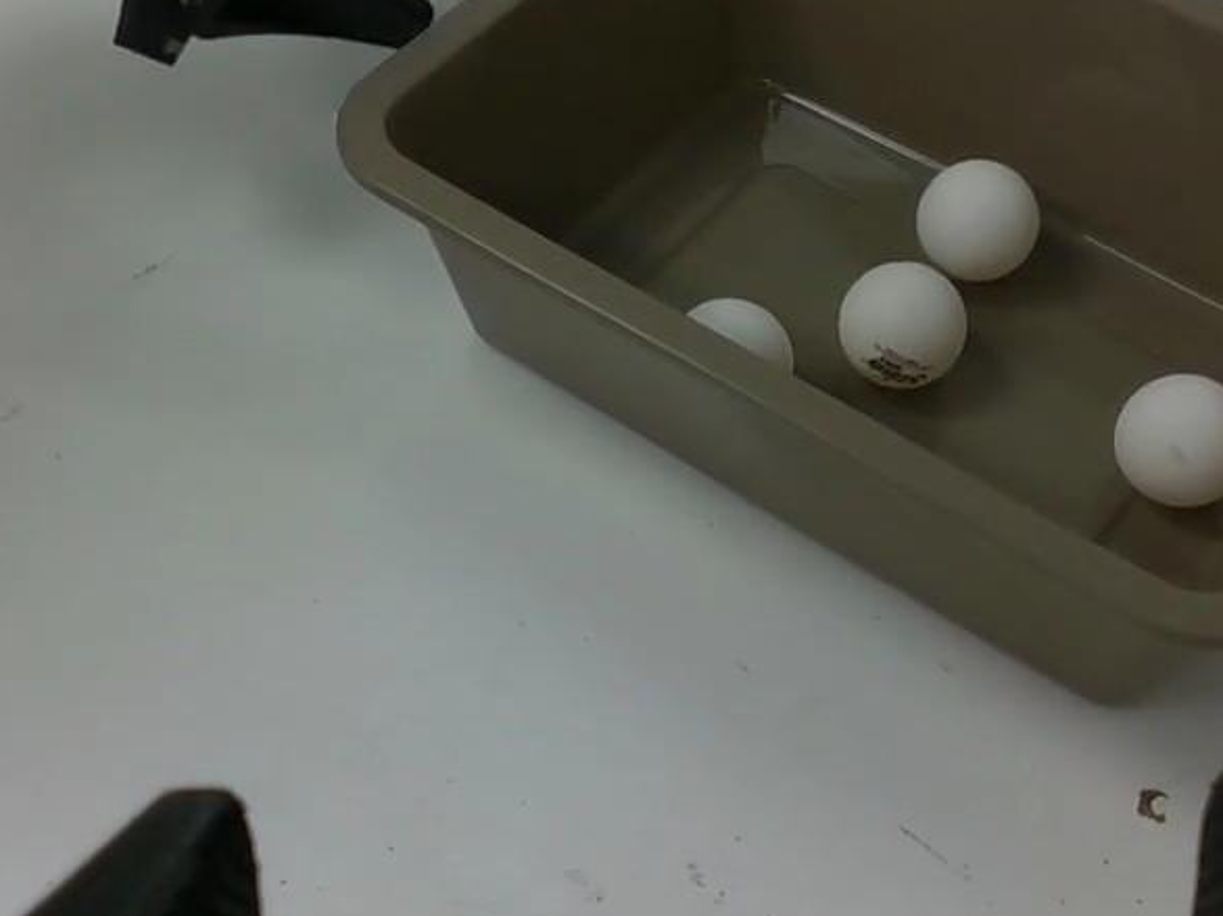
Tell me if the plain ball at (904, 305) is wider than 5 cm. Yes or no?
no

